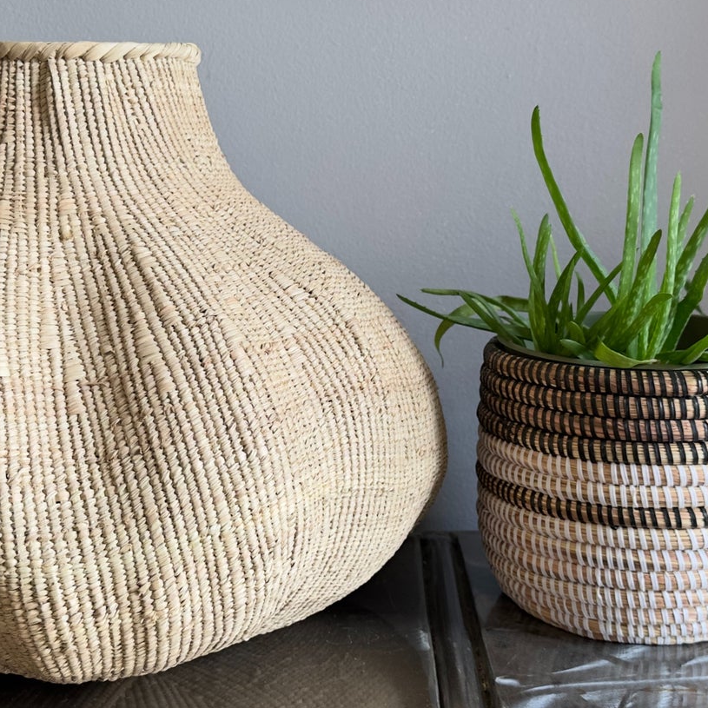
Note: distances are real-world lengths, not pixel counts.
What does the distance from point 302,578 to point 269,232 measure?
188 millimetres

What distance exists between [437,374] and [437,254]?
0.09 metres

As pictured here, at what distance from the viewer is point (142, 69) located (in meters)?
0.58

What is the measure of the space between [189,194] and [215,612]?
222mm

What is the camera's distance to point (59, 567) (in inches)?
19.3

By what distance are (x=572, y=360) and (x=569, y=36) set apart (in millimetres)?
290

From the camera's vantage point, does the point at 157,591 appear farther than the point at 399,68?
No

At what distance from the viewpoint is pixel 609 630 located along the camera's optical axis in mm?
627

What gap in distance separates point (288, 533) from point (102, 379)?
117 mm

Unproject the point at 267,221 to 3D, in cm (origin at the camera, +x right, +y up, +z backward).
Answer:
(-5, 8, -62)

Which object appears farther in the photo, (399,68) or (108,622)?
(399,68)

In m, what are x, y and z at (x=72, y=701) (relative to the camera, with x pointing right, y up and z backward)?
(-0.15, -0.18, -0.57)

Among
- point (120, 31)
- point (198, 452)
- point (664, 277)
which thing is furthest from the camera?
point (120, 31)

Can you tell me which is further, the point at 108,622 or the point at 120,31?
the point at 120,31

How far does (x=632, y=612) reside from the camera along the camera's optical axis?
0.62m

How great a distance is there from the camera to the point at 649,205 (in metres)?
0.65

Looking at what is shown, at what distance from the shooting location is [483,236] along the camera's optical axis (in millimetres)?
814

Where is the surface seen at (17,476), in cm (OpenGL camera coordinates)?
(-15, -6, -49)

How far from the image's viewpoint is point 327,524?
1.81 ft

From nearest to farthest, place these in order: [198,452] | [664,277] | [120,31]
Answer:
[198,452] < [664,277] < [120,31]

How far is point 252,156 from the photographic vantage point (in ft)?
2.61

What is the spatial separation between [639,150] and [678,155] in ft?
0.64

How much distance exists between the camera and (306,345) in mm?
559
